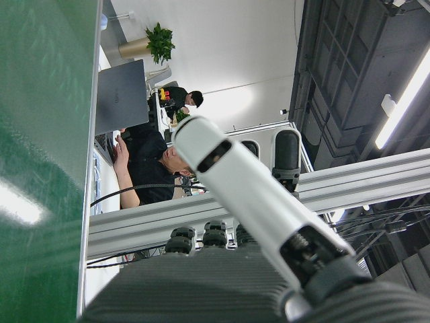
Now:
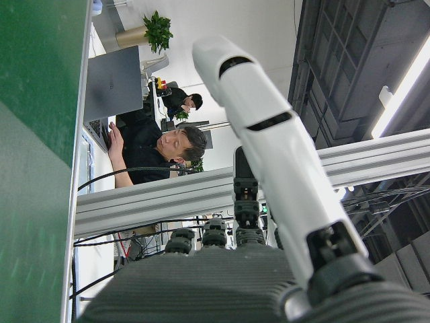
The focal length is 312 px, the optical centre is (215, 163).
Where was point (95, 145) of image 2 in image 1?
[101, 160]
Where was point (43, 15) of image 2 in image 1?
[56, 41]
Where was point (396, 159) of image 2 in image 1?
[408, 177]
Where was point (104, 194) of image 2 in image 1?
[113, 215]
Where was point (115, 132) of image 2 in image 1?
[121, 145]
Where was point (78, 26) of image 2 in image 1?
[89, 48]
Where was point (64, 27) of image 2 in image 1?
[75, 51]
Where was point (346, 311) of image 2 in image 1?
on the gripper
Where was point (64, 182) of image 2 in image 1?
[77, 208]
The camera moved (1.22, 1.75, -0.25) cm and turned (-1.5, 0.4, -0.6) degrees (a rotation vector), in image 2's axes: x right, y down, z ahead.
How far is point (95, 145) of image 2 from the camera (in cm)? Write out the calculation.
Same point in image 1: (101, 160)
Lens distortion: small
Corrected for the turn = (101, 160) rotated by (1.5, -0.4, 0.6) degrees = (99, 151)
Disparity in y = 151 - 145 = 6 px, too small to triangulate
Depth: about 109.7 cm
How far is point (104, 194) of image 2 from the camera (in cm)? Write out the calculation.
Same point in image 1: (113, 215)
Lens distortion: small
Corrected for the turn = (113, 215) rotated by (1.5, -0.4, 0.6) degrees = (110, 206)
Disparity in y = 206 - 194 = 12 px
Pixels from centre = 206 - 163 = 43 px
Depth = (focal length * move down - pixels from centre * move ahead) / disparity = (312 * 1.75 - 43 * (-0.25)) / 12 = (546 - (-10.75)) / 12 = 556.75 / 12 = 46.4 cm
